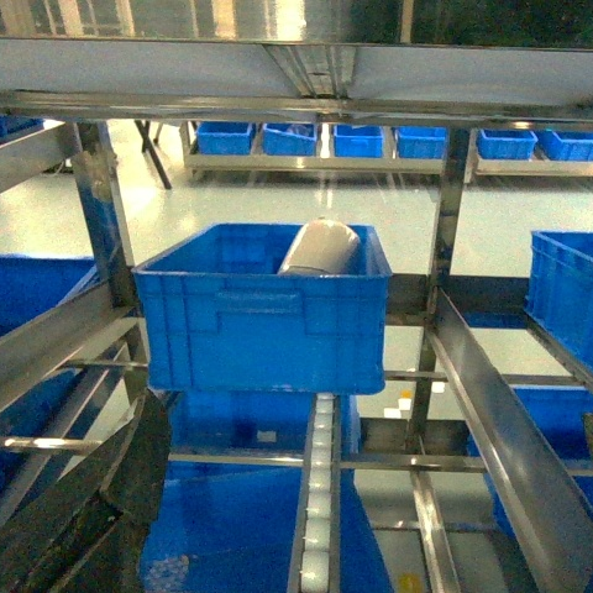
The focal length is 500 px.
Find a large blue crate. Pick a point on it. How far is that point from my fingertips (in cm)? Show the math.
Where the fingertips would meet: at (379, 423), depth ≈ 10.0 cm
Large blue crate: at (234, 326), depth ≈ 62.7 cm
Forward = object depth - fingertip depth = 62.7 - 10.0 = 52.7 cm
Right of the fingertips ≈ -13.6 cm
Down from the fingertips ≈ -0.1 cm
Distance = sqrt(forward^2 + right^2 + down^2) = sqrt(52.7^2 + (-13.6)^2 + (-0.1)^2) = 54.4 cm
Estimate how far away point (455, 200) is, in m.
0.921
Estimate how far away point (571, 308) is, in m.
0.813
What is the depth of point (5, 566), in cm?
6.5
